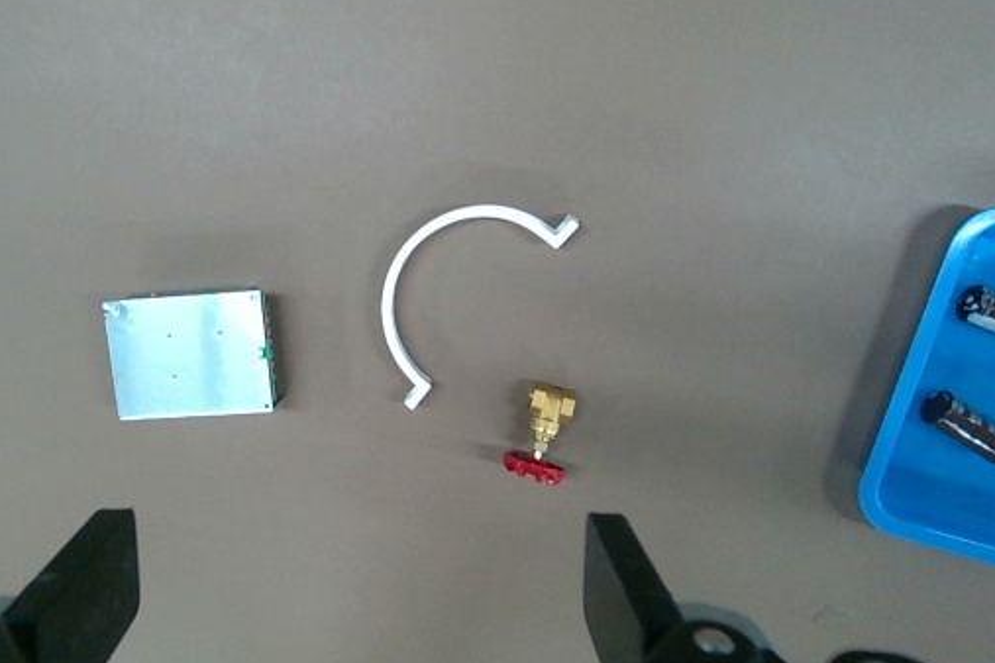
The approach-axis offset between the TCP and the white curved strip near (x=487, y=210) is 0.433 m.
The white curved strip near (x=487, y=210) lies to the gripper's right.
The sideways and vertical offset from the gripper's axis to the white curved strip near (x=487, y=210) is 0.071 m to the right and 0.068 m up.
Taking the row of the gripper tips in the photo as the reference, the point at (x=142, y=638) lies below it.
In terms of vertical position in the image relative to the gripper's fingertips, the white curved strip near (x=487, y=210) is further up.
